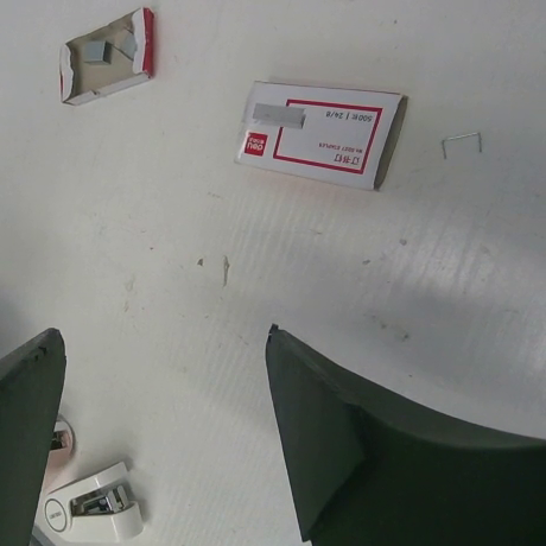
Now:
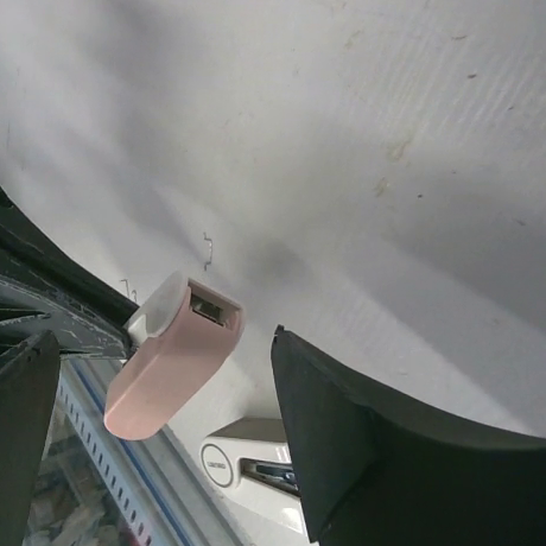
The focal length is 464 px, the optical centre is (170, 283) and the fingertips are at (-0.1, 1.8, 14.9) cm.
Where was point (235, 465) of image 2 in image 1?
[67, 509]
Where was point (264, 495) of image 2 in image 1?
[90, 524]
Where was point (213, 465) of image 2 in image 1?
[53, 516]
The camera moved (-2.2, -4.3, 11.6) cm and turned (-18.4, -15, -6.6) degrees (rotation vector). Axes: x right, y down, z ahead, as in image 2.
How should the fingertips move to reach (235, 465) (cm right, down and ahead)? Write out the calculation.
Match in image 1: (67, 509)
Lens distortion: small
With the camera's turn undone = (67, 509) rotated by (18.4, 15, 6.6) degrees = (180, 336)
Disparity in y = 336 - 465 = -129 px
Pixels from centre = 336 - 283 = 53 px
Depth = (focal length × move down - pixels from centre × move ahead) / disparity = (464 × (-4.3) - 53 × 11.6) / (-129) = (-1995.2 - 614.8) / (-129) = -2610 / (-129) = 20.2 cm
Right of the camera = (x - centre x) × depth / focal length = (235 - 170) × 20.2 / 464 = 2.8 cm
Down from the camera = (y - centre y) × depth / focal length = (465 - 283) × 20.2 / 464 = 7.9 cm
Offset = (right, down, depth) - fingertips = (2.8, 7.9, 20.2) - (-0.1, 1.8, 14.9) = (2.9, 6.1, 5.3) cm
Between the fingers? no
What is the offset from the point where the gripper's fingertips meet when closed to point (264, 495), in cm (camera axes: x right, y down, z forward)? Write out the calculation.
Match in image 1: (90, 524)
Lens distortion: small
With the camera's turn undone = (90, 524) rotated by (18.4, 15, 6.6) degrees = (199, 352)
Disparity in y = 352 - 495 = -143 px
Pixels from centre = 352 - 283 = 69 px
Depth = (focal length × move down - pixels from centre × move ahead) / disparity = (464 × (-4.3) - 69 × 11.6) / (-143) = (-1995.2 - 800.4) / (-143) = -2795.6 / (-143) = 19.5 cm
Right of the camera = (x - centre x) × depth / focal length = (264 - 170) × 19.5 / 464 = 4.0 cm
Down from the camera = (y - centre y) × depth / focal length = (495 - 283) × 19.5 / 464 = 8.9 cm
Offset = (right, down, depth) - fingertips = (4.0, 8.9, 19.5) - (-0.1, 1.8, 14.9) = (4.1, 7.1, 4.6) cm
Between the fingers? no
